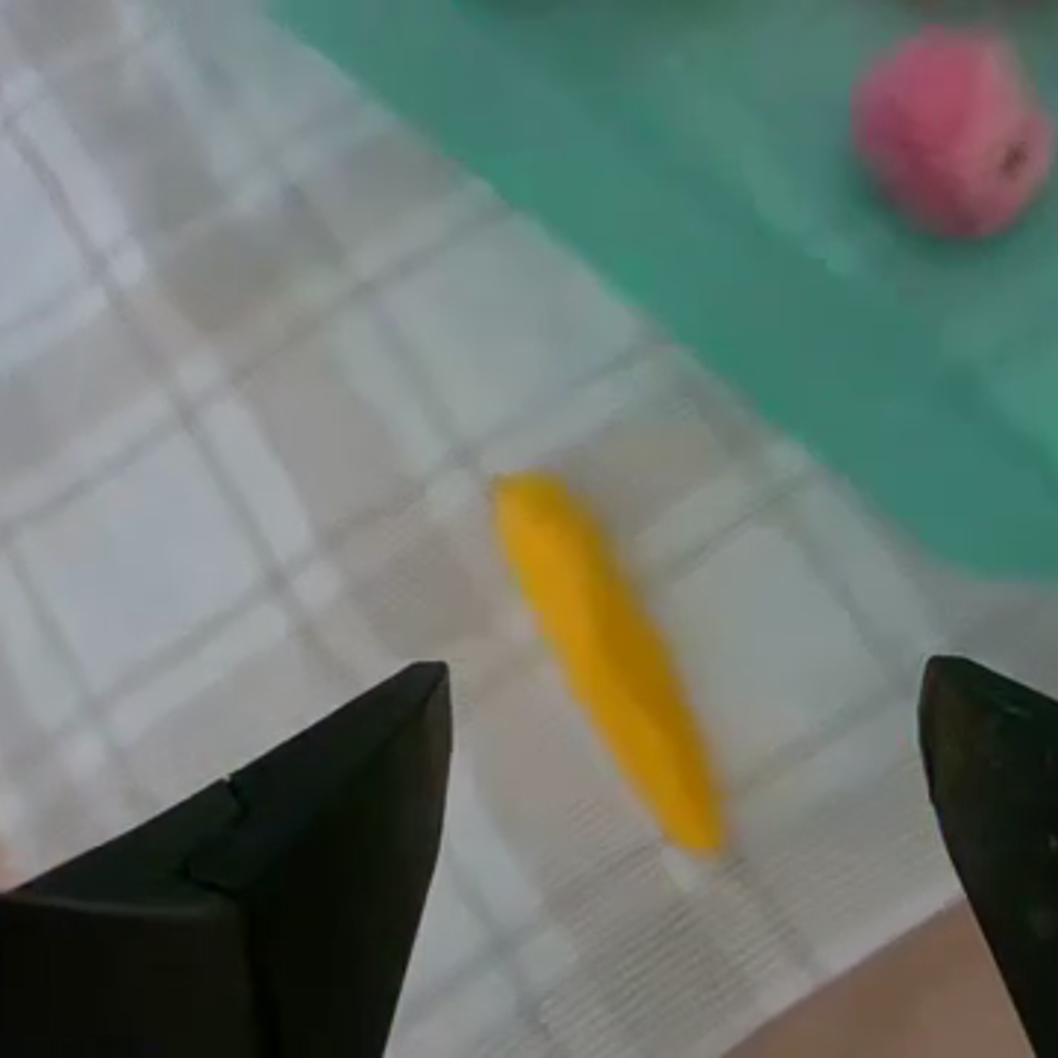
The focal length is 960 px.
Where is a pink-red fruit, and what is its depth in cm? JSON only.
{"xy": [953, 133], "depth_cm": 14.6}
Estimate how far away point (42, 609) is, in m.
0.158
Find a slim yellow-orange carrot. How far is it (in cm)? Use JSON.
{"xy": [612, 662], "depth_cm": 14.8}
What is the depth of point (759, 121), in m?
0.169
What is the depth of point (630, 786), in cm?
15.0
